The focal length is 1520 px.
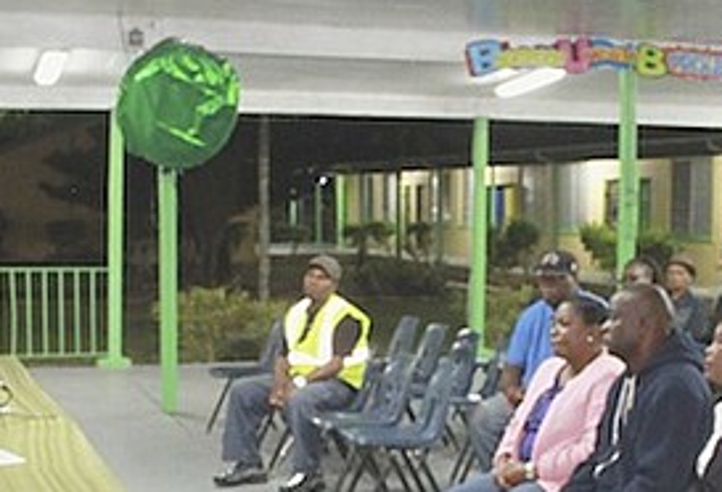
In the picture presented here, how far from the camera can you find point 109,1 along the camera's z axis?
9.19m

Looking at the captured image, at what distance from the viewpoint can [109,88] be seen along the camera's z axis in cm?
1389

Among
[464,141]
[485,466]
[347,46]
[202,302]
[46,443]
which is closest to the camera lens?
[46,443]

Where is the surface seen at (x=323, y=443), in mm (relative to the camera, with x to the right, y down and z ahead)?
(-192, 1019, 7827)

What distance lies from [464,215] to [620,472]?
15.7 metres

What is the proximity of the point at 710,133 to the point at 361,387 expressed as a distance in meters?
10.5

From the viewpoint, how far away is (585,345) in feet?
16.3

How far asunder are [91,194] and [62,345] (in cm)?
392

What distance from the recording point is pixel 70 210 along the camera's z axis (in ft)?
60.9

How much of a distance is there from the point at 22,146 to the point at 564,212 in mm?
7041

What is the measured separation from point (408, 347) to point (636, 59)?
2502 mm

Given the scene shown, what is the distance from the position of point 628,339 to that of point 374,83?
29.8ft

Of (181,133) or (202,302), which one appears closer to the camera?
(181,133)

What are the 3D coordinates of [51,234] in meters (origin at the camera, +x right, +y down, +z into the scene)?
(-3.76, -0.13, 18.88)

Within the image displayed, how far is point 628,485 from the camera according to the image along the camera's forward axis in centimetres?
445

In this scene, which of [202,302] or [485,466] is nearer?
[485,466]

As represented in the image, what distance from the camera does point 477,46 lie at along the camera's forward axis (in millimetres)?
9556

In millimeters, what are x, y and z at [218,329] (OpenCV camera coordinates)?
(-1365, 805, 14673)

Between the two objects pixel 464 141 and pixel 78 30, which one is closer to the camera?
pixel 78 30

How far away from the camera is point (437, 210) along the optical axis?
20551mm

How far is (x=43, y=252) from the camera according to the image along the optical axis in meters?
19.0

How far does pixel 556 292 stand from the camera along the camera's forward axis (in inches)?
270

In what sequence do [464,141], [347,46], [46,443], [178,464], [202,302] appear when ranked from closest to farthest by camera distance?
1. [46,443]
2. [178,464]
3. [347,46]
4. [202,302]
5. [464,141]
